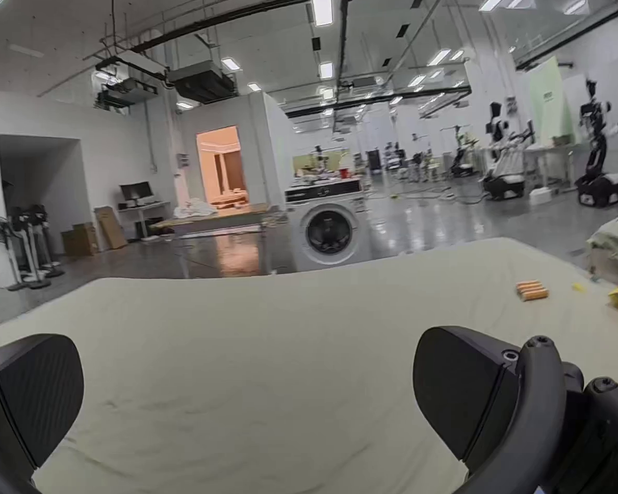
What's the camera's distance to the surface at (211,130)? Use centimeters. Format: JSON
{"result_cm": 685}
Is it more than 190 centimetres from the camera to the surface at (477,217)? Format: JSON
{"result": true}
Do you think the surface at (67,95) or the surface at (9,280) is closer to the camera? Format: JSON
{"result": "surface at (9,280)"}
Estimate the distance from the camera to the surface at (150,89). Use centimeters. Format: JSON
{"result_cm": 546}
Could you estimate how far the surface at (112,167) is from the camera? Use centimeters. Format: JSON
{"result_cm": 526}
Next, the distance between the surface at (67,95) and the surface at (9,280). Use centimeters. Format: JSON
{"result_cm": 658}
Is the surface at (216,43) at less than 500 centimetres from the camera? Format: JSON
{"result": false}
